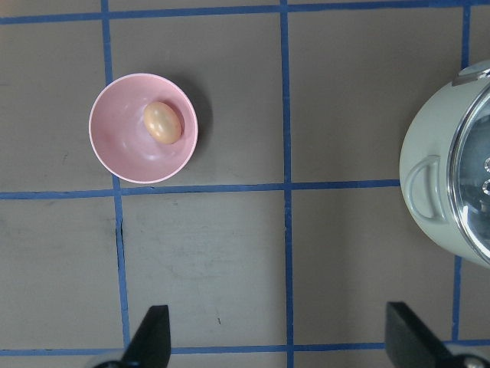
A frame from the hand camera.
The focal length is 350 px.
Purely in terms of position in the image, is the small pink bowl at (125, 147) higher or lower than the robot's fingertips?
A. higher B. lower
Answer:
A
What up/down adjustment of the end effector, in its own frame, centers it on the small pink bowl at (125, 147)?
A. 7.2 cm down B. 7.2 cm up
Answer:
B
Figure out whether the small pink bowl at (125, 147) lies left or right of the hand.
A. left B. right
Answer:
A
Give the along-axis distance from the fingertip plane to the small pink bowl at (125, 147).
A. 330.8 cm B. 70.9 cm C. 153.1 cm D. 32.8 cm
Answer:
D
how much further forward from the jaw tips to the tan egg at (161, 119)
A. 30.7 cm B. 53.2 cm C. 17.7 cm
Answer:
A
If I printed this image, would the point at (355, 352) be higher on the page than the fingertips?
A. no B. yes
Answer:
A
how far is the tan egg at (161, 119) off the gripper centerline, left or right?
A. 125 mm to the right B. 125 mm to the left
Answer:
B
